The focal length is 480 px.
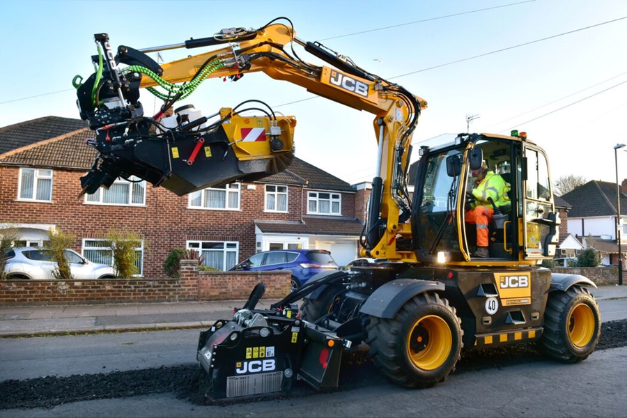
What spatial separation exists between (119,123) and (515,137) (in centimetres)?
493

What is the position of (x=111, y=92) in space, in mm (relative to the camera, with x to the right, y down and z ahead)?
(-2084, -1202, 4980)

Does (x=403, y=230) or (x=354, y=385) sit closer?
(x=354, y=385)

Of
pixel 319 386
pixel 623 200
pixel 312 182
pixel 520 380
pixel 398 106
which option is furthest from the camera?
pixel 623 200

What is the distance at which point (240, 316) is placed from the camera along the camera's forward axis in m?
5.27

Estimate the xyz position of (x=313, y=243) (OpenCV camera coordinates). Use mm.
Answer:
(17, 1699, 23828)

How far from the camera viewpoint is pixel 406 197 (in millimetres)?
6609

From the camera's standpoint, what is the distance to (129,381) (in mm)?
5430

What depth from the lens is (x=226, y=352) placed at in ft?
15.2

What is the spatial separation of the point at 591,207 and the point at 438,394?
45104mm

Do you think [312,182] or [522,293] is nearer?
[522,293]

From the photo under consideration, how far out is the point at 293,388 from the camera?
5145 mm

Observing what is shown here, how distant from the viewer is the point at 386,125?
6.81 m

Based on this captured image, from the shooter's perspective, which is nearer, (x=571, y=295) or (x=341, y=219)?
(x=571, y=295)

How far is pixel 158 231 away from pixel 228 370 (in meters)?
17.4

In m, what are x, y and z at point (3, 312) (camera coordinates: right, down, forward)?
(-7.11, 2.38, 11.11)

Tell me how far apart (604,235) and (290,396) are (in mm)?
44490

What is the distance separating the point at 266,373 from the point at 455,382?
89.7 inches

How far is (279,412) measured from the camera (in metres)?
4.53

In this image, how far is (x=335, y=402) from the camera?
4.84 m

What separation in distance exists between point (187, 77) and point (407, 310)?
143 inches

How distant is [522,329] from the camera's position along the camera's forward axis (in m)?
6.25

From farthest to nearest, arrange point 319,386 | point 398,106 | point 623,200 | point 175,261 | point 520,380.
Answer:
point 623,200
point 175,261
point 398,106
point 520,380
point 319,386
